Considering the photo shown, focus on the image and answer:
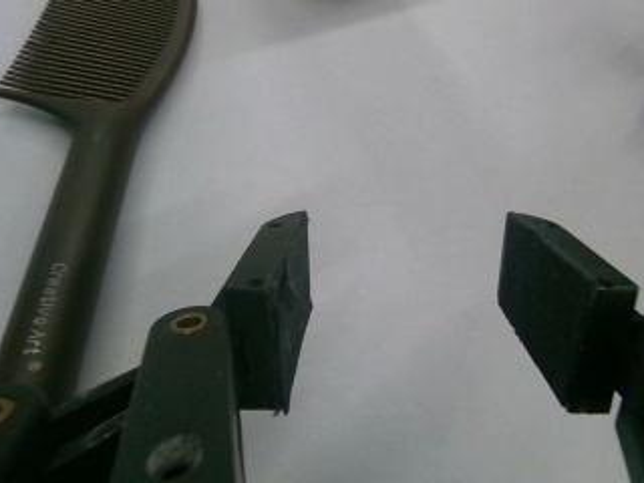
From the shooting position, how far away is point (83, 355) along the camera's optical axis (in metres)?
0.13

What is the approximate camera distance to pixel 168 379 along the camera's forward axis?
6.0 cm

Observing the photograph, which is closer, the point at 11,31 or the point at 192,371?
the point at 192,371

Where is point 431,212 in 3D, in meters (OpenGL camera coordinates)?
(0.051, 0.013, -0.198)

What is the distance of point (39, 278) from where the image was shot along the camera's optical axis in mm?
122

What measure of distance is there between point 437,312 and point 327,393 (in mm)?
58

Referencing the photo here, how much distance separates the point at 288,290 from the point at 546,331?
0.05 metres

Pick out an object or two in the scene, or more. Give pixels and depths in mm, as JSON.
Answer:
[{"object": "comb", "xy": [87, 172], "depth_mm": 143}]

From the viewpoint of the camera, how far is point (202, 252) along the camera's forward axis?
6.25 inches

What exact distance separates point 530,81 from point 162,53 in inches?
8.53

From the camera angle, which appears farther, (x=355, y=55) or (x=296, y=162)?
(x=355, y=55)

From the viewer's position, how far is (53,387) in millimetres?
114

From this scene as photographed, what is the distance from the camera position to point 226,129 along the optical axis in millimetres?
182

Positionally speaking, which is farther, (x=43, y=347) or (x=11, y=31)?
(x=11, y=31)

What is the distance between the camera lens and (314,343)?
0.516ft

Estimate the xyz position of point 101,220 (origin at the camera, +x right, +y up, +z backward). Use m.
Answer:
(-0.066, 0.006, -0.138)

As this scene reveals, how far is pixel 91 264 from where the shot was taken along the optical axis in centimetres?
13.0

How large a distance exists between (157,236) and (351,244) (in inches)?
2.83
